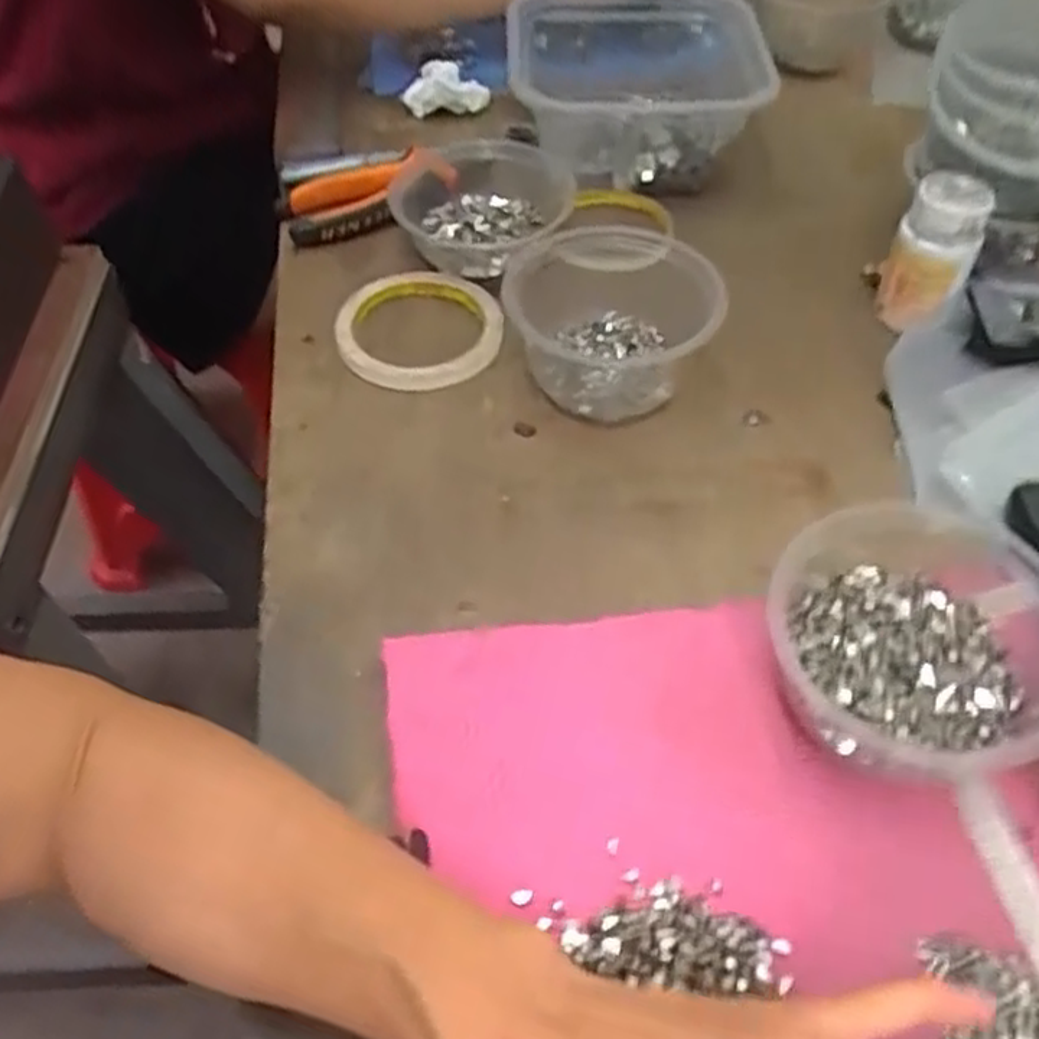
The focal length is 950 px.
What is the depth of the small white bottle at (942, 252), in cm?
54.5
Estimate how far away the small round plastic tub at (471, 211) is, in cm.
61.3
